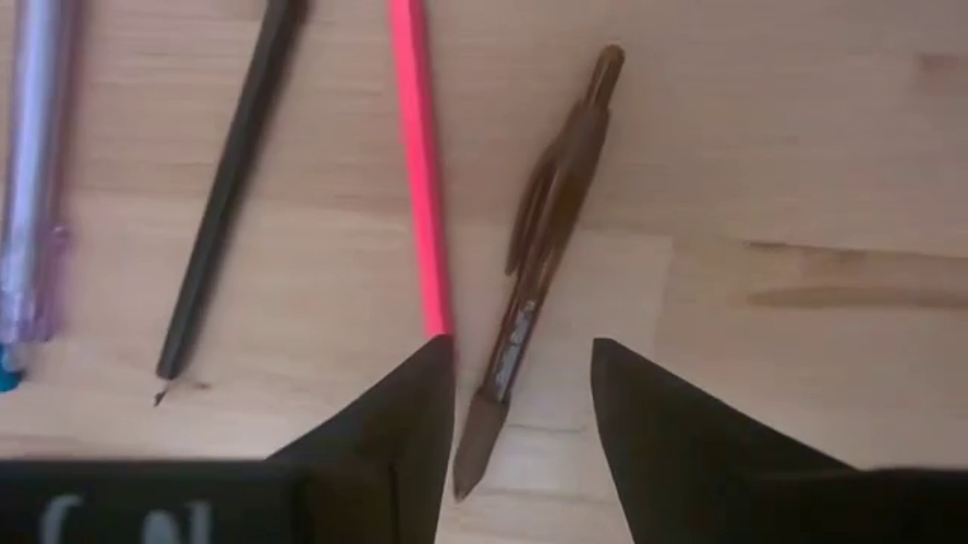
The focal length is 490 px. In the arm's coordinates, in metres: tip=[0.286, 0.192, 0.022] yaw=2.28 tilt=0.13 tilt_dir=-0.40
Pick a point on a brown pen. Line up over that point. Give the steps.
Brown pen: at (533, 265)
Spot straight below the gripper: (535, 298)
Offset right in the image ≈ -0.001 m
Offset up in the image ≈ 0.009 m
Image right, in the arm's axes = (cos(yaw), sin(yaw)) = (cos(2.28), sin(2.28)) = (-0.651, 0.759)
Image up, in the arm's axes = (-sin(yaw), cos(yaw)) = (-0.759, -0.651)
Move = offset right * image right + offset up * image up = -0.001 * (-0.651, 0.759) + 0.009 * (-0.759, -0.651) = (-0.006, -0.007) m
Goal = tip + move = (0.286, 0.192) + (-0.006, -0.007) = (0.280, 0.185) m
Length of the move = sqrt((-0.006)^2 + (-0.007)^2) = 0.009 m
Lined up before moving (within 0.02 m)? 0.009 < 0.02, so yes
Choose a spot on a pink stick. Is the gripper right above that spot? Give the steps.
Pink stick: at (419, 166)
Spot straight below the gripper: (535, 298)
Offset right in the image ≈ -0.032 m
Offset up in the image ≈ 0.035 m
Image right, in the arm's axes = (cos(yaw), sin(yaw)) = (cos(2.28), sin(2.28)) = (-0.651, 0.759)
Image up, in the arm's axes = (-sin(yaw), cos(yaw)) = (-0.759, -0.651)
Move = offset right * image right + offset up * image up = -0.032 * (-0.651, 0.759) + 0.035 * (-0.759, -0.651) = (-0.006, -0.047) m
Goal = tip + move = (0.286, 0.192) + (-0.006, -0.047) = (0.280, 0.145) m
Length of the move = sqrt((-0.006)^2 + (-0.047)^2) = 0.047 m
Lined up (within 0.02 m)? 0.047 >= 0.02, so no
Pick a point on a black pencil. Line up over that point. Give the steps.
Black pencil: at (227, 180)
Spot straight below the gripper: (535, 298)
Offset right in the image ≈ -0.085 m
Offset up in the image ≈ 0.030 m
Image right, in the arm's axes = (cos(yaw), sin(yaw)) = (cos(2.28), sin(2.28)) = (-0.651, 0.759)
Image up, in the arm's axes = (-sin(yaw), cos(yaw)) = (-0.759, -0.651)
Move = offset right * image right + offset up * image up = -0.085 * (-0.651, 0.759) + 0.030 * (-0.759, -0.651) = (0.033, -0.084) m
Goal = tip + move = (0.286, 0.192) + (0.033, -0.084) = (0.319, 0.108) m
Length of the move = sqrt(0.033^2 + (-0.084)^2) = 0.090 m
Lined up before moving (within 0.02 m)? 0.090 >= 0.02, so no
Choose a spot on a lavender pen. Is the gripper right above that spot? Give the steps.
Lavender pen: at (32, 166)
Spot straight below the gripper: (535, 298)
Offset right in the image ≈ -0.140 m
Offset up in the image ≈ 0.033 m
Image right, in the arm's axes = (cos(yaw), sin(yaw)) = (cos(2.28), sin(2.28)) = (-0.651, 0.759)
Image up, in the arm's axes = (-sin(yaw), cos(yaw)) = (-0.759, -0.651)
Move = offset right * image right + offset up * image up = -0.140 * (-0.651, 0.759) + 0.033 * (-0.759, -0.651) = (0.066, -0.128) m
Goal = tip + move = (0.286, 0.192) + (0.066, -0.128) = (0.352, 0.064) m
Length of the move = sqrt(0.066^2 + (-0.128)^2) = 0.144 m
Lined up (within 0.02 m)? 0.144 >= 0.02, so no
